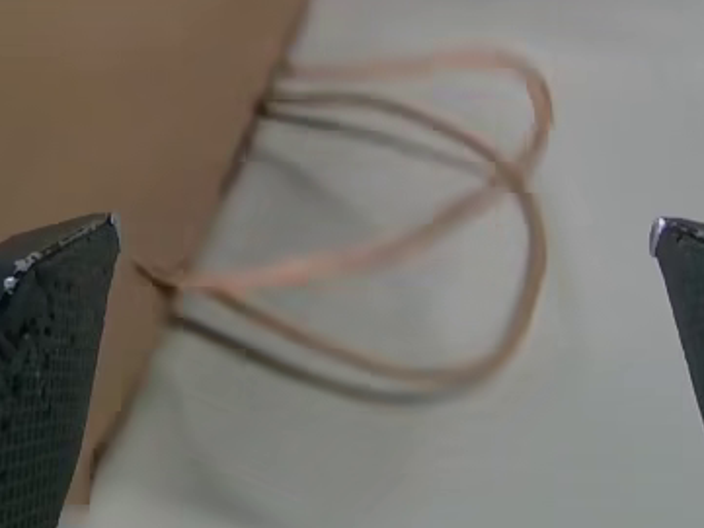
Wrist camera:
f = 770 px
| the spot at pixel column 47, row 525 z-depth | 7.5 cm |
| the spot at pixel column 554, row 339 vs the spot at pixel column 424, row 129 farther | the spot at pixel column 424, row 129 |
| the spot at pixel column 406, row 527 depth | 18.3 cm |
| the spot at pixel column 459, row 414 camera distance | 19.5 cm |
